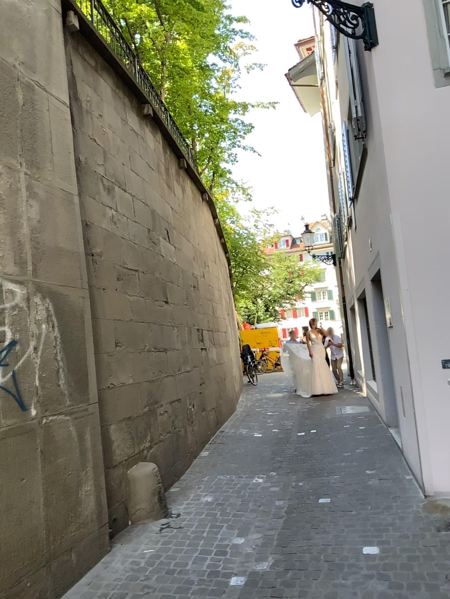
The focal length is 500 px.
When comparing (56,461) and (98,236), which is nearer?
(56,461)

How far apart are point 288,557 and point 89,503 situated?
4.81ft

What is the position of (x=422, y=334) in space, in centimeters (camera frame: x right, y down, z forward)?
(161, 30, 411)

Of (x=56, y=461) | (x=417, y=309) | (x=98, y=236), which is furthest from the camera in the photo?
(x=98, y=236)

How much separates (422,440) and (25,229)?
3.39m

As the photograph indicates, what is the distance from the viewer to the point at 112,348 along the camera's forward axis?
445 centimetres

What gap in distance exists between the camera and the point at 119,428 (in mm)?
4406

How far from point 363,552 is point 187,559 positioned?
4.02 feet

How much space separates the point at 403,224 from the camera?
440cm

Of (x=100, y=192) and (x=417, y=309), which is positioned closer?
(x=417, y=309)

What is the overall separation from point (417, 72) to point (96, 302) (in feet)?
11.3

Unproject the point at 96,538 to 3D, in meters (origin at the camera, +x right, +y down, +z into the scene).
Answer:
(-0.95, 1.76, 3.65)

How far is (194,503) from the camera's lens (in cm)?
469

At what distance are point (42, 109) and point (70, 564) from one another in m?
3.19

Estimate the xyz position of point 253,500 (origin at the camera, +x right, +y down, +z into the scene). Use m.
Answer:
(0.25, 1.87, 4.61)

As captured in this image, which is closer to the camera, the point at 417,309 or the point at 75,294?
the point at 75,294

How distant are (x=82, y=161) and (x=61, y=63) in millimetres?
791

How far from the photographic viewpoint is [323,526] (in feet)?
12.7

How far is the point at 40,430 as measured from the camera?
317 cm

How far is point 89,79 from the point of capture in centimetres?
497

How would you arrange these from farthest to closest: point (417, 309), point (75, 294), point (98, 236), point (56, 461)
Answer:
point (98, 236) > point (417, 309) > point (75, 294) > point (56, 461)

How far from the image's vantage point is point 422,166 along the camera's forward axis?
438cm

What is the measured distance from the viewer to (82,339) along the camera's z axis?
150 inches
